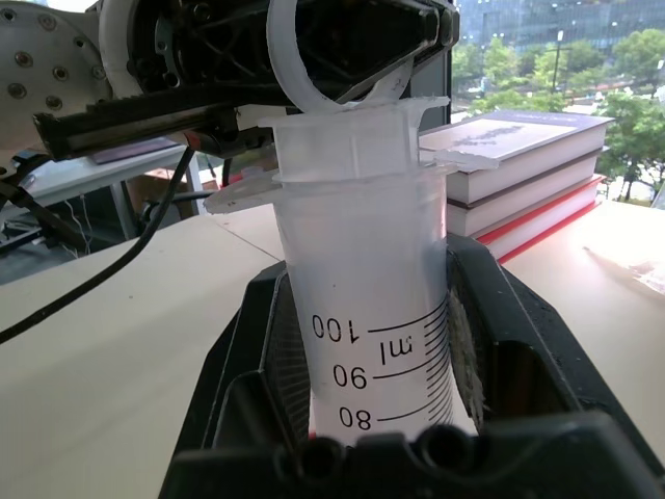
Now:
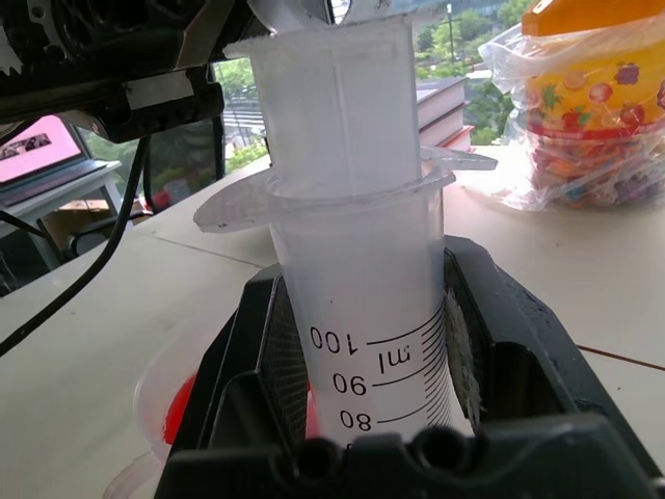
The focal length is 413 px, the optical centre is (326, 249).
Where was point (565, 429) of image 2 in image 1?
on the gripper
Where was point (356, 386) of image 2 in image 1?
moved
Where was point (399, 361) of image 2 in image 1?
moved
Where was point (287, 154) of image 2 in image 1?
moved
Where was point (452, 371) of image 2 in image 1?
on the gripper
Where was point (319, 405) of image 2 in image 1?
moved
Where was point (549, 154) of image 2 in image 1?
out of view
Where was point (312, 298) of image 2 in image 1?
moved
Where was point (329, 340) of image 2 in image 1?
moved
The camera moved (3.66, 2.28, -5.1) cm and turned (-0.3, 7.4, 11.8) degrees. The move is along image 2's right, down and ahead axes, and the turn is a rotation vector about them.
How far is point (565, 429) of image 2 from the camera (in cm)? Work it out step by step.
Same point in image 1: it moves with the camera, so can't triangulate
Depth ≈ 5.4 cm
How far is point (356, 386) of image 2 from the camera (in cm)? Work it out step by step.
Same point in image 1: it moved, so can't triangulate
Depth ≈ 8.4 cm
